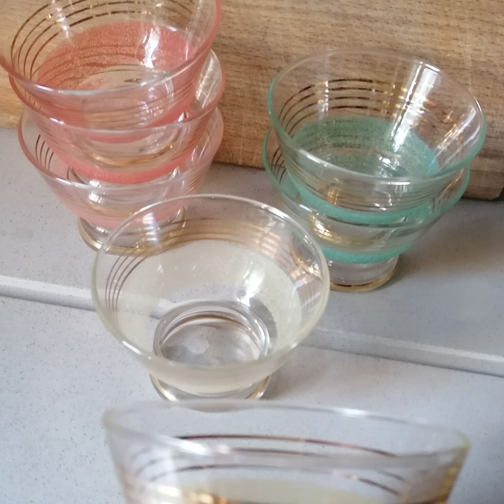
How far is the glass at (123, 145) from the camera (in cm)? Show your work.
Edge pixels: (21, 121), (219, 62)
Real span ≈ 8.5 cm
Apparent span = √((219 - 21)² + (121 - 62)²) = 207 px
Focal length ≈ 770 px
Distance from the camera = focal length · real span / apparent span = 770 · 8.5 / 207 = 31.6 cm
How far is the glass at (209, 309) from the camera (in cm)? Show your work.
Edge pixels: (91, 290), (329, 290)
Real span ≈ 8.8 cm
Apparent span = 329 - 91 = 238 px
Distance from the camera = focal length · real span / apparent span = 770 · 8.8 / 238 = 28.5 cm
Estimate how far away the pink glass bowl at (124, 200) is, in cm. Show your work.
Edge pixels: (19, 142), (221, 138)
Real span ≈ 8.8 cm
Apparent span = √((221 - 19)² + (142 - 138)²) = 202 px
Distance from the camera = focal length · real span / apparent span = 770 · 8.8 / 202 = 33.5 cm
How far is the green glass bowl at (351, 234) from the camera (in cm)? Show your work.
Edge pixels: (262, 145), (466, 185)
Real span ≈ 8.9 cm
Apparent span = √((466 - 262)² + (185 - 145)²) = 208 px
Distance from the camera = focal length · real span / apparent span = 770 · 8.9 / 208 = 32.9 cm
